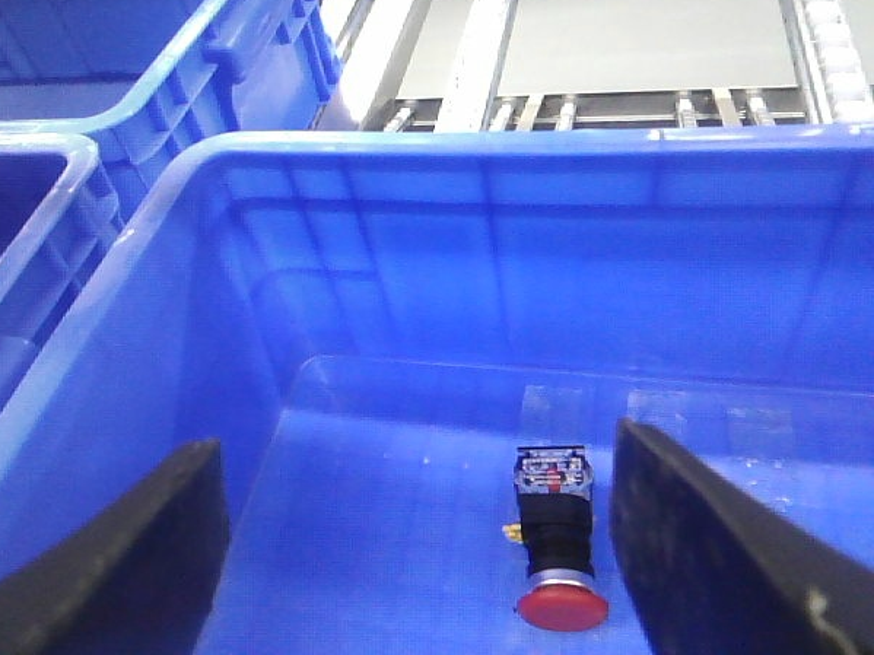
How far from the tips of my gripper is the red button in m? Return JSON.
Answer: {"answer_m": 0.212}
